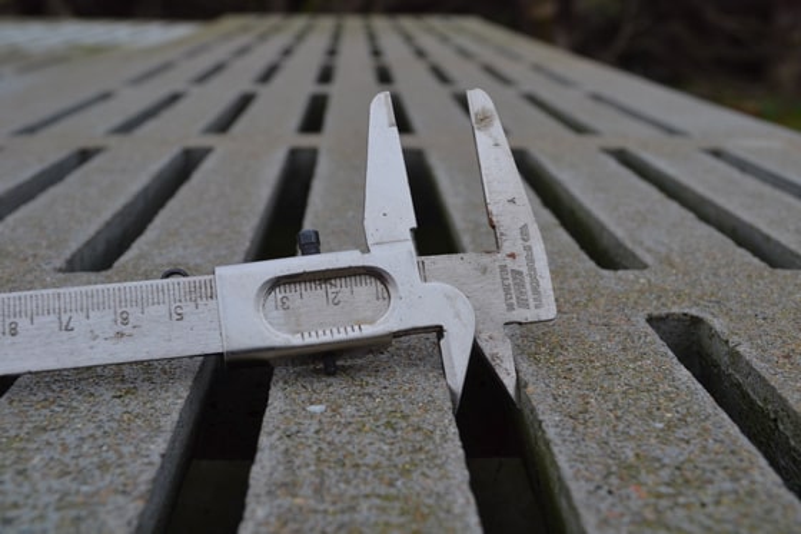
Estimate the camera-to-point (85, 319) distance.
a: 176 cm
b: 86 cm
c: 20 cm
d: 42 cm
c
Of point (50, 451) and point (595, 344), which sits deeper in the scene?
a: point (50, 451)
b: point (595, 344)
b
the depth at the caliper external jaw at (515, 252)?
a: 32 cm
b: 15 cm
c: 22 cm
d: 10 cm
c
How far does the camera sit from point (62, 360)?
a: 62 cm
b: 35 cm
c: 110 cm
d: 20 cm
d
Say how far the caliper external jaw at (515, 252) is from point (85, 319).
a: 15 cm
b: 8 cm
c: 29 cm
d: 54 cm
b
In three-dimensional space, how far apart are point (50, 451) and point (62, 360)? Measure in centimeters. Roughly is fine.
2 cm
